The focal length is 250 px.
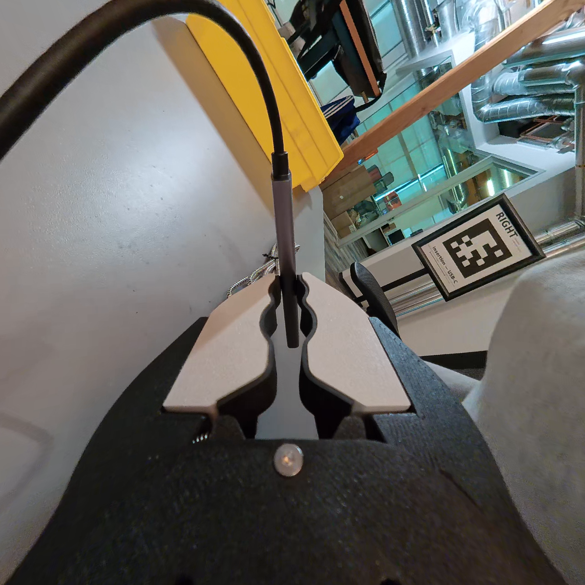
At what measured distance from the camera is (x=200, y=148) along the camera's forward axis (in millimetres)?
236

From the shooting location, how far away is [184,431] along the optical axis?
0.192 ft

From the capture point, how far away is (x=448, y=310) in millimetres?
2832

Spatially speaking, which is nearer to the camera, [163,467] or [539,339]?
[163,467]

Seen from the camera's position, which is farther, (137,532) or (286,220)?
(286,220)

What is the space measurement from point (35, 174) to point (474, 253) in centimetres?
106.8

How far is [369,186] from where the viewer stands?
4348 millimetres

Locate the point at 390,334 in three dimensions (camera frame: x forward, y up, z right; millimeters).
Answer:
(85, -15, 34)

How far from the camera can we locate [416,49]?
162.17 inches

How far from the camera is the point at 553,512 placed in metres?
0.144

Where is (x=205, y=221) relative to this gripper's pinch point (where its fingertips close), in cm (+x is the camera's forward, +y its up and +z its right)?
(4.9, 4.5, -6.7)

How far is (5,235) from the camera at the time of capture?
0.291ft

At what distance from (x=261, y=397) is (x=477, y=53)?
11.102 feet

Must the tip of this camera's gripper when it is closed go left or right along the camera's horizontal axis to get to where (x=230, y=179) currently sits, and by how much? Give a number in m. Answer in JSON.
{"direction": "left", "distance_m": 0.065}

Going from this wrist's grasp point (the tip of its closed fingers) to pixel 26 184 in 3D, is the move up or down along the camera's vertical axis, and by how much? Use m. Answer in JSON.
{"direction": "up", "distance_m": 0.034}

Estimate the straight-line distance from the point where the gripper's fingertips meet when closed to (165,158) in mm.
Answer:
136

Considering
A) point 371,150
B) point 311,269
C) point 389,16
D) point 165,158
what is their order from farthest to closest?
point 389,16 > point 371,150 > point 311,269 > point 165,158

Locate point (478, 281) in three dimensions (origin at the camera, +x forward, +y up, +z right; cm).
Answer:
(86.5, 3.9, 65.5)

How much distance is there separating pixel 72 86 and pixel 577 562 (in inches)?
14.91

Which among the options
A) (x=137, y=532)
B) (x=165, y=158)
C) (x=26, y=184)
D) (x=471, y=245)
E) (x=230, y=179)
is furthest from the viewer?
(x=471, y=245)

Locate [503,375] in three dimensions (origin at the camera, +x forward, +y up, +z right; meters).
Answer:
(0.204, -0.069, 0.175)

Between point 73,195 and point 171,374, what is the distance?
0.347 feet

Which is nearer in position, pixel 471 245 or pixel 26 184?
pixel 26 184

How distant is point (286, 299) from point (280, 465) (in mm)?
89

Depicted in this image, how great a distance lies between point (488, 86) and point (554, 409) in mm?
4500

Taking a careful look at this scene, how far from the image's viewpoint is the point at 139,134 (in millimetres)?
171

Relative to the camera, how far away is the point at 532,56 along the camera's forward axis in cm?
213.9
